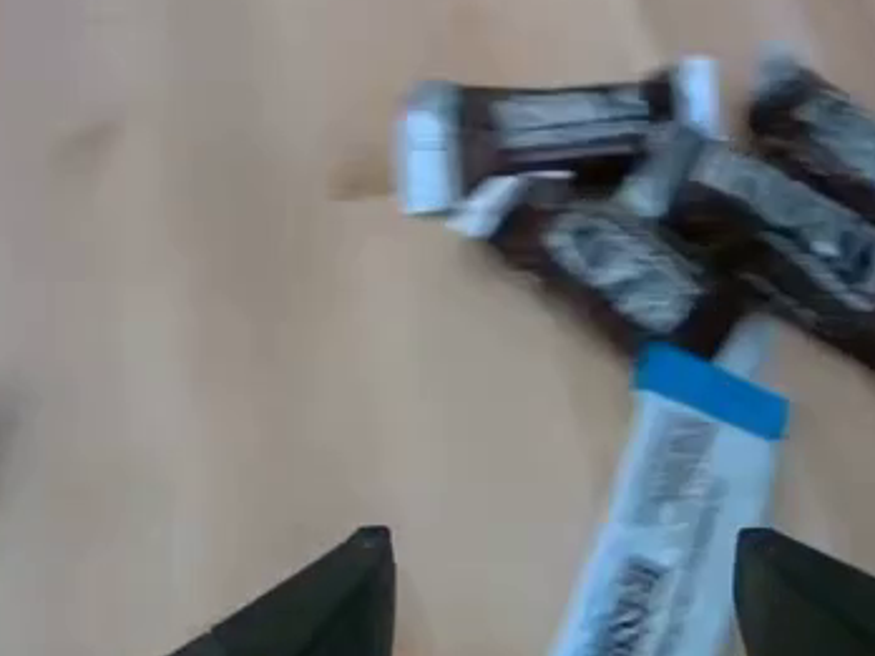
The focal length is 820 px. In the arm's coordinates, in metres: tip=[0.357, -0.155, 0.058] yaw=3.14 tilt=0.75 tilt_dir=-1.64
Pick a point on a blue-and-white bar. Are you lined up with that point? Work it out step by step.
Blue-and-white bar: at (652, 586)
Going straight down, the gripper lands at: (527, 628)
Error right in the image ≈ 0.024 m
Error up in the image ≈ 0.007 m
Image right, in the arm's axes = (cos(yaw), sin(yaw)) = (cos(3.14), sin(3.14)) = (-1.000, 0.002)
Image up, in the arm's axes = (-sin(yaw), cos(yaw)) = (-0.002, -1.000)
Move = error right × image right + error up × image up = 0.024 × (-1.000, 0.002) + 0.007 × (-0.002, -1.000) = (-0.024, -0.007) m
Target = tip + move = (0.357, -0.155) + (-0.024, -0.007) = (0.333, -0.162) m
Distance to move = √((-0.024)² + (-0.007)²) = 0.025 m
Lined up (within 0.02 m)? 0.025 ≥ 0.02, so no
